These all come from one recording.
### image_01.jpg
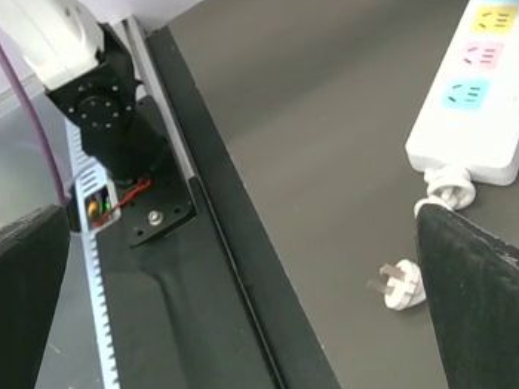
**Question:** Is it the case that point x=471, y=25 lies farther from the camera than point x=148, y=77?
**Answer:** No.

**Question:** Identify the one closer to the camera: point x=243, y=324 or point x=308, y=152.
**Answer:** point x=243, y=324

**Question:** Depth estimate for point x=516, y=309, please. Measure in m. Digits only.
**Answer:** 0.096

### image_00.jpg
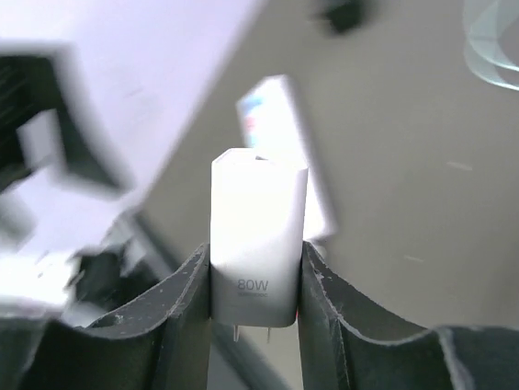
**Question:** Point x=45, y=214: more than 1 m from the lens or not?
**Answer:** No.

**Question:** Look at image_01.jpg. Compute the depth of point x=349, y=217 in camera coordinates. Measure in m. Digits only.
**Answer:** 0.466

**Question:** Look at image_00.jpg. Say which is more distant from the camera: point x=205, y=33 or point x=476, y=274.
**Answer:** point x=205, y=33

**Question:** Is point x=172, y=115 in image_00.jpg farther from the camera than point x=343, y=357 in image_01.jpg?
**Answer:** Yes.

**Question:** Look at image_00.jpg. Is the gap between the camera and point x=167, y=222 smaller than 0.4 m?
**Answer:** No.

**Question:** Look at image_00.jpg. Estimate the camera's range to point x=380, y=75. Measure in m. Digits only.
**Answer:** 0.481

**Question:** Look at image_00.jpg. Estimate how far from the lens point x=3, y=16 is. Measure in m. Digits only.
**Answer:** 0.639

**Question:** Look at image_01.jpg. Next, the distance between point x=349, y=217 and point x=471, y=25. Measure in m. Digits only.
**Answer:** 0.195

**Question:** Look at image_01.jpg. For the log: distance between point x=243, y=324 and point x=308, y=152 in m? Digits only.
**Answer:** 0.165

